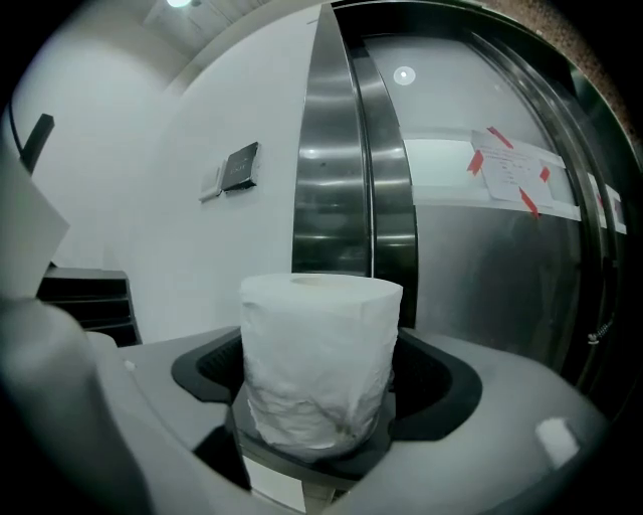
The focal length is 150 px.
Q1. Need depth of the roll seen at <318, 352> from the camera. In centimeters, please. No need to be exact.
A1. About 5 cm.

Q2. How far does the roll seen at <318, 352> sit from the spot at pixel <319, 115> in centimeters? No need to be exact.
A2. About 25 cm.

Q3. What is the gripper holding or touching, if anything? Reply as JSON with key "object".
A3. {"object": "white paper roll"}

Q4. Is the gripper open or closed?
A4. Partly open

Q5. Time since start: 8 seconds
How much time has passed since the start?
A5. 8 seconds

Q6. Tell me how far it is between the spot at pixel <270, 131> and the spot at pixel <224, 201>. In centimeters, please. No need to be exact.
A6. About 17 cm.

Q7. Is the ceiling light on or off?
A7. On

